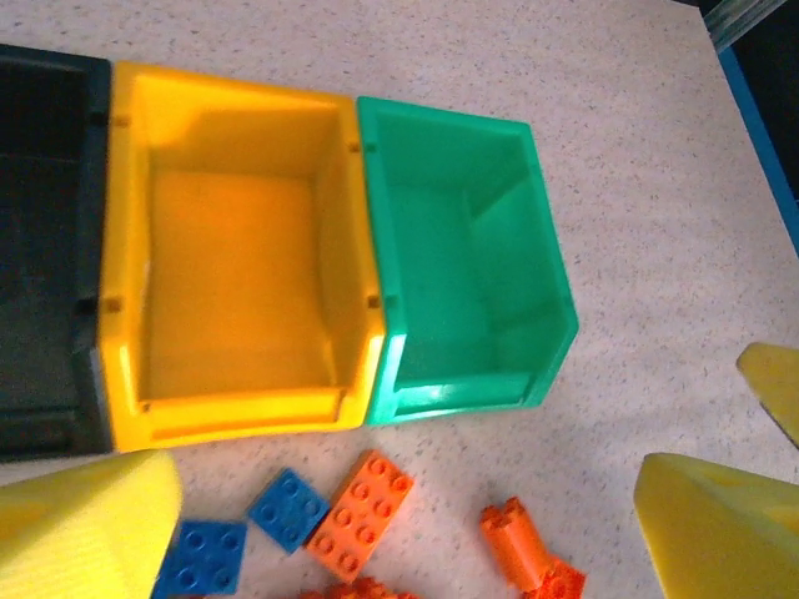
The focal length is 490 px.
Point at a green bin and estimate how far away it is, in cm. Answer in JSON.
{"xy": [481, 317], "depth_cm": 35.1}
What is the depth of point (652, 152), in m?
0.489
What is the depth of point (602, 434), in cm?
36.2
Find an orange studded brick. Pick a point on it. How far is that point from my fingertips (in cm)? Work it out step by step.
Where the fingertips would meet: pixel (406, 477), depth ≈ 9.3 cm
Orange studded brick: pixel (370, 496), depth ≈ 26.5 cm
Forward = object depth - fingertip depth = 26.5 - 9.3 = 17.2 cm
Right of the fingertips ≈ -1.7 cm
Down from the fingertips ≈ 7.4 cm
Total distance = √(forward² + right² + down²) = √(17.2² + (-1.7)² + 7.4²) = 18.8 cm
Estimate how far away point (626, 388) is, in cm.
38.3
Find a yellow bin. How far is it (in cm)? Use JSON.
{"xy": [242, 327], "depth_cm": 28.7}
